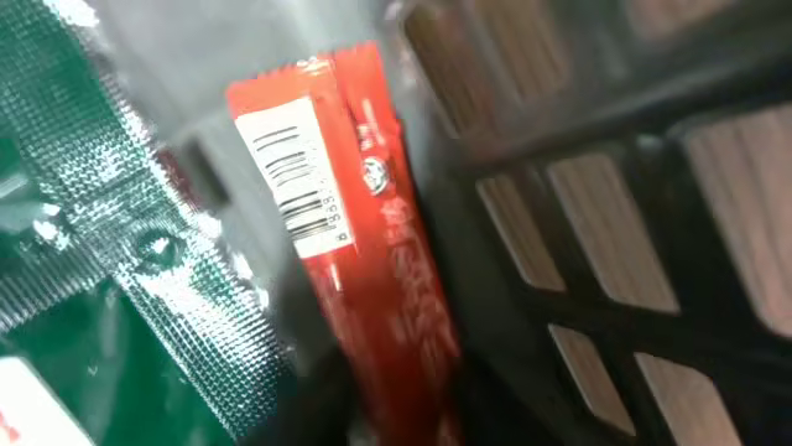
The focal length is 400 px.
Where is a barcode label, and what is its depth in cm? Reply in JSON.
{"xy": [281, 131], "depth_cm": 7.9}
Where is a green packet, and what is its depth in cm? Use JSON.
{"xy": [144, 352], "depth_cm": 8.4}
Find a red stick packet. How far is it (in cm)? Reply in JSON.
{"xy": [391, 284], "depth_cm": 8.4}
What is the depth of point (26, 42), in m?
0.077
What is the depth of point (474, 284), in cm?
9.7
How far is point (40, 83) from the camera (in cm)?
7.8
